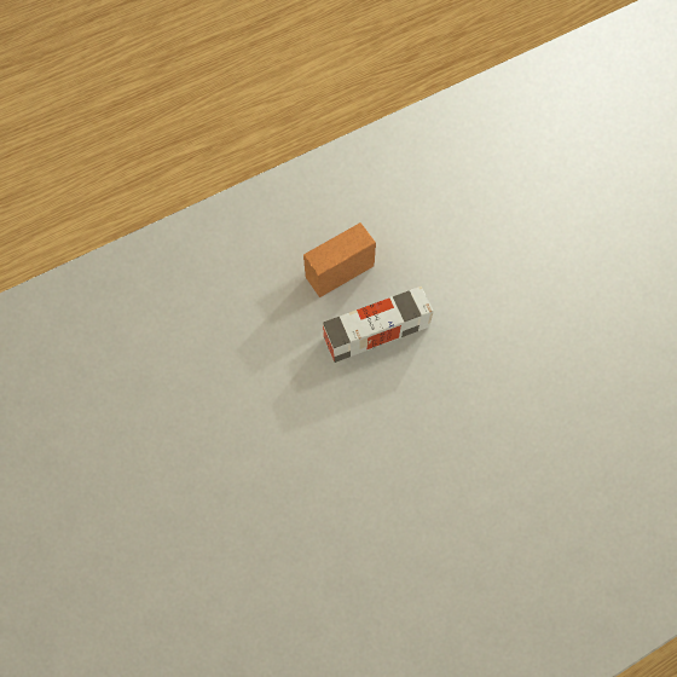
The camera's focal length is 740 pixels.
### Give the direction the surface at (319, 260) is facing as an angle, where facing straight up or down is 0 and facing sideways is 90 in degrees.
0 deg

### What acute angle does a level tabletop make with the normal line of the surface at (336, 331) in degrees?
89 deg

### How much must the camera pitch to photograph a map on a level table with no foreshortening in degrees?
22 deg

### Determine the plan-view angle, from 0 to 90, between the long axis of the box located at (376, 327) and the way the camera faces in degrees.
69 deg

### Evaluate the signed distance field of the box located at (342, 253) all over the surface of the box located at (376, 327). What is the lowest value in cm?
4.9 cm

